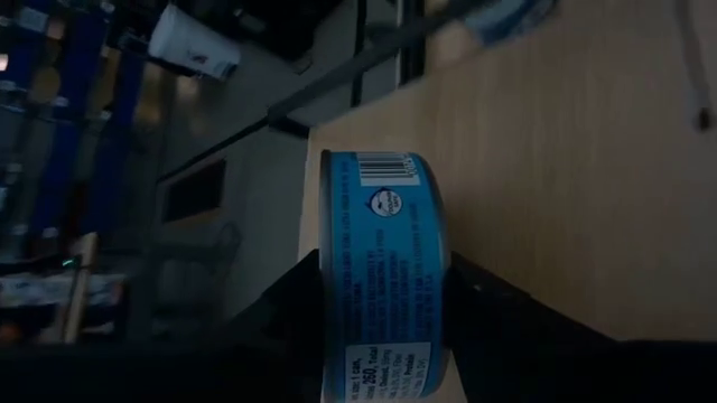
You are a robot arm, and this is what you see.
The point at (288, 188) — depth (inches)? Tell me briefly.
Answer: The range from the camera to the point at (288, 188) is 70.6 in.
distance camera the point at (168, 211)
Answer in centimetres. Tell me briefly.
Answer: The point at (168, 211) appears at a camera distance of 299.0 cm.
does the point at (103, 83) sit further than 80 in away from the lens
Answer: yep
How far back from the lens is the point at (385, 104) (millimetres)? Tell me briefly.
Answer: From the viewpoint of this photo, the point at (385, 104) is 204 mm away.
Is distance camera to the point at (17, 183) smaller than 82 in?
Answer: nope
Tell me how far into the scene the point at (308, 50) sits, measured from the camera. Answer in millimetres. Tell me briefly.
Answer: The distance between the lens and the point at (308, 50) is 2029 mm.
